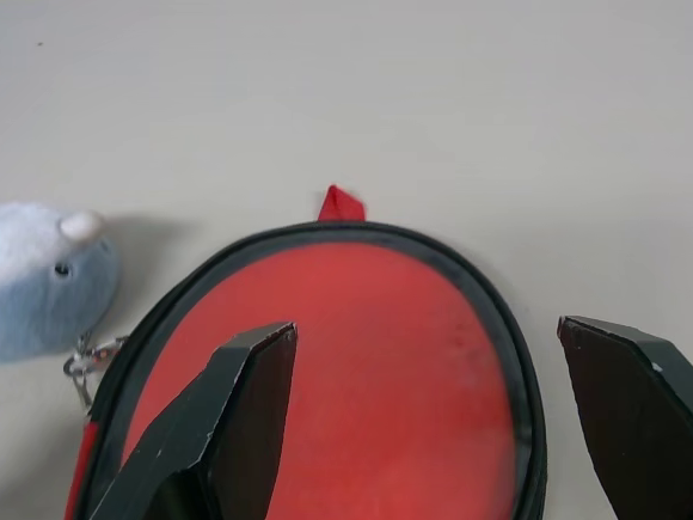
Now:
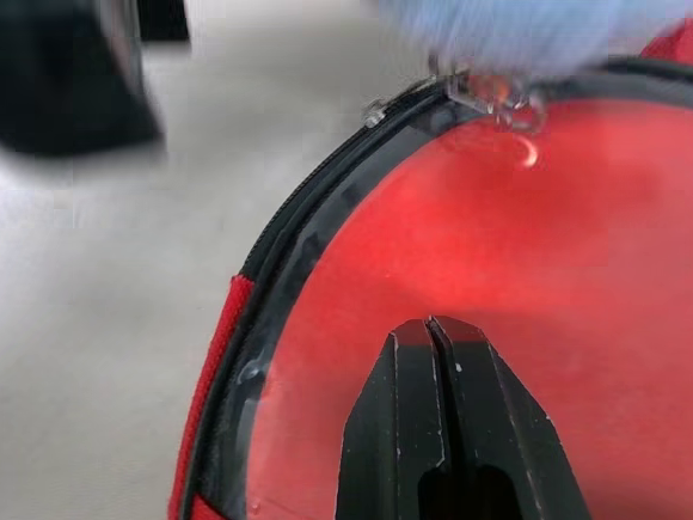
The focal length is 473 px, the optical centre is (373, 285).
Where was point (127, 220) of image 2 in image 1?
out of view
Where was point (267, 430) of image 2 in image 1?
out of view
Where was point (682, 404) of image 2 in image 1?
out of view
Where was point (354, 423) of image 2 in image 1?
on the gripper
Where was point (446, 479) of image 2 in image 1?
on the gripper
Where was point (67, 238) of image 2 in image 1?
out of view
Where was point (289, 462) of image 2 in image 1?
out of view
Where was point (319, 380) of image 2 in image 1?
out of view
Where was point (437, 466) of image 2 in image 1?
on the gripper
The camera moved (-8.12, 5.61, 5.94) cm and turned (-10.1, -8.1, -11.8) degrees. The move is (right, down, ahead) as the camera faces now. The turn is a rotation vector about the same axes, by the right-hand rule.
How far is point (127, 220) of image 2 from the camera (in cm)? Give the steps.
In image 1: out of view, so can't triangulate
Estimated depth ≈ 15.6 cm
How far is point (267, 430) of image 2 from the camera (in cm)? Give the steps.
In image 1: out of view, so can't triangulate
Estimated depth ≈ 10.0 cm
